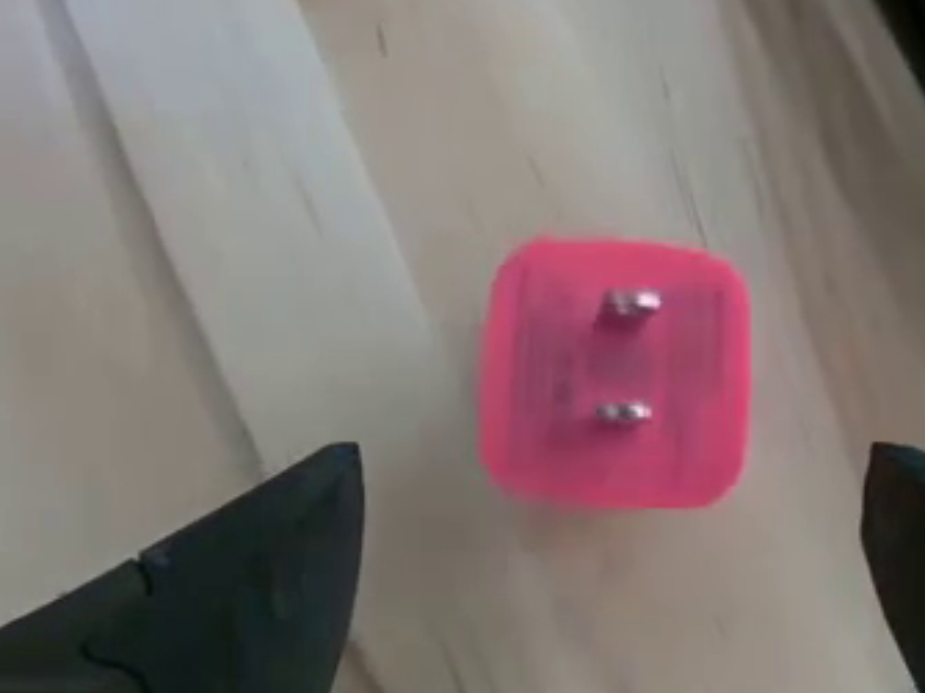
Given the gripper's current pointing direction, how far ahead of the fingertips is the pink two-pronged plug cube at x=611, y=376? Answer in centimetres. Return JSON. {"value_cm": 0.8}
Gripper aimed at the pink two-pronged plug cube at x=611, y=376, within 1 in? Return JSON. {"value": true}
